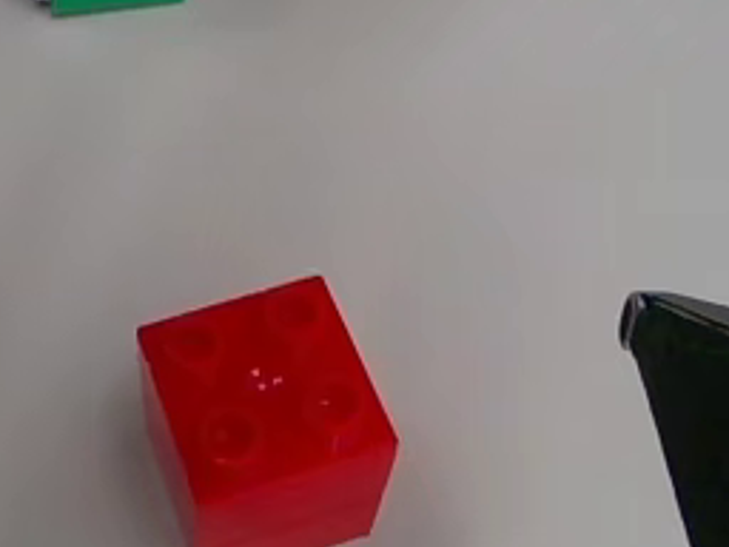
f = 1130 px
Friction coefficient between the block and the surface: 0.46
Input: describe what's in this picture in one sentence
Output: A red block with round marks on its top sits on a plain pale grey surface, with a dark gripper finger at the right edge and a bit of something green at the top left.
Input: Which has the larger distance to the camera, the spot at (x=200, y=320) or the spot at (x=707, y=417)?
Output: the spot at (x=200, y=320)
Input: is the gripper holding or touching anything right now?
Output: No, the dark finger at the right edge isn't touching anything visible.
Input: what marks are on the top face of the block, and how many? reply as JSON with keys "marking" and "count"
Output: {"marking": "round circles", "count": 4}
Input: Please compute the straight-line distance between the red cube at (x=263, y=425) and the spot at (x=280, y=437). No need to be exact.
Output: approx. 3 millimeters
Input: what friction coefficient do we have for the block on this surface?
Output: 0.46
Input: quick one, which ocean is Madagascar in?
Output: The Indian Ocean
Input: Can you tell how far the red cube at (x=263, y=425) is from the camera? No need to be exact.
Output: approx. 156 millimeters
